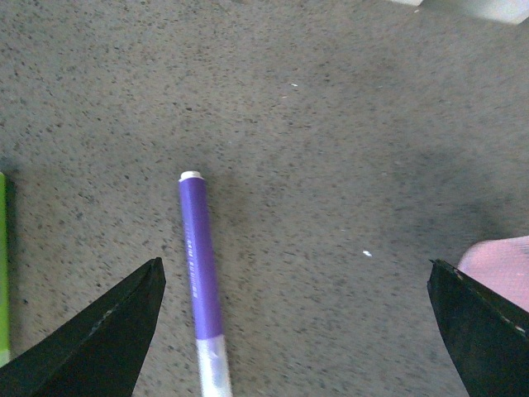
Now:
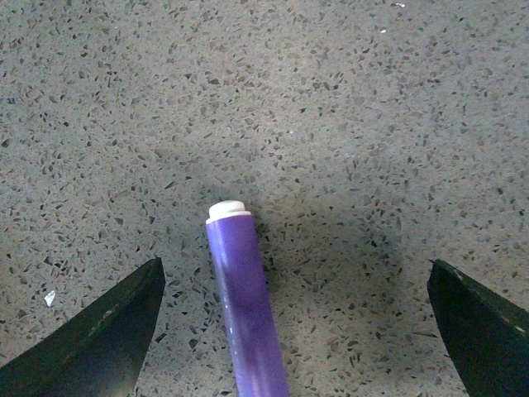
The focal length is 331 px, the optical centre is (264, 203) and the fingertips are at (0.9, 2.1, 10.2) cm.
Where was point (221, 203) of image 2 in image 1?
[188, 172]
